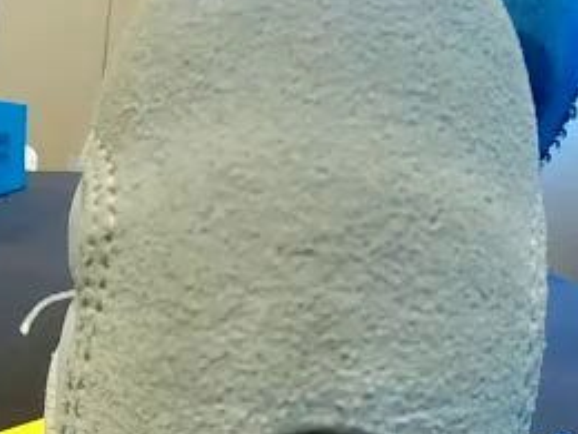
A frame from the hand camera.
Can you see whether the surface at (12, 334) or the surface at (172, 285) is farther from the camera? the surface at (12, 334)
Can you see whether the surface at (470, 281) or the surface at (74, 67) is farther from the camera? the surface at (74, 67)
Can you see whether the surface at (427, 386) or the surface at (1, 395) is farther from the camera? the surface at (1, 395)
